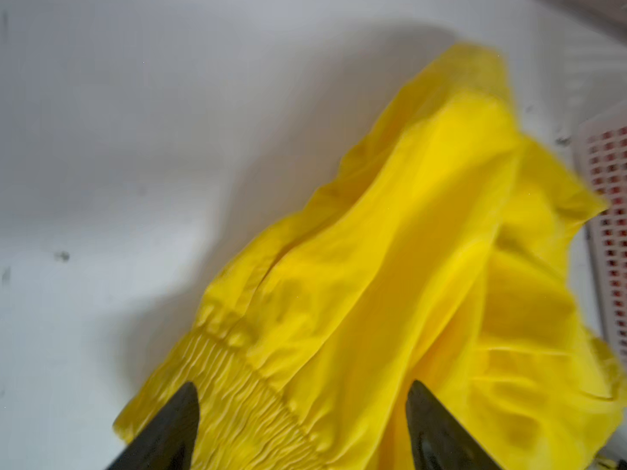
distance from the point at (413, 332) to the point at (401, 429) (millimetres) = 59
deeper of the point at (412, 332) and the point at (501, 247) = point at (501, 247)
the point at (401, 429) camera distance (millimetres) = 174
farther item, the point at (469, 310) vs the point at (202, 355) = point at (469, 310)
